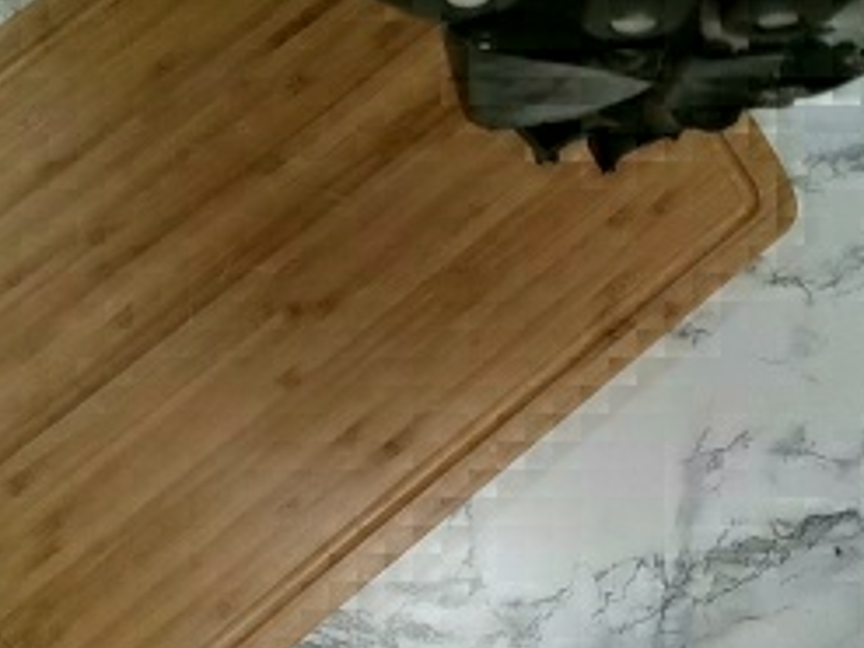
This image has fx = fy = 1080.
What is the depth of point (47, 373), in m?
0.463
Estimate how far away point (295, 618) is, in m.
0.453
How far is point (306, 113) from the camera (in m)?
0.482
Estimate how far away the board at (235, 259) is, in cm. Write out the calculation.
Real size ≈ 29.1 cm
Opposite edges: (29, 12), (445, 512)
Apparent size = sqrt((445 - 29)^2 + (512 - 12)^2) = 650 px
Depth = focal length * real size / apparent size = 1080 * 29.1 / 650 = 48.4 cm
